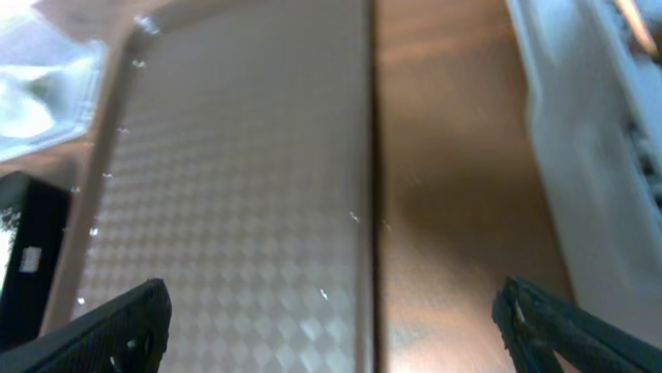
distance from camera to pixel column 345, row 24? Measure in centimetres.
28.1 centimetres

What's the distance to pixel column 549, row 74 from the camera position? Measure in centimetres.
15.8 centimetres

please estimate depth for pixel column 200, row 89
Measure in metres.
0.330 metres

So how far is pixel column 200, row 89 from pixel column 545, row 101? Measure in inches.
11.5 inches

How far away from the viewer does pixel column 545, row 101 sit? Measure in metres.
0.170 metres

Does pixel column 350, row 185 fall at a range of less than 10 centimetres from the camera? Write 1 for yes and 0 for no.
0

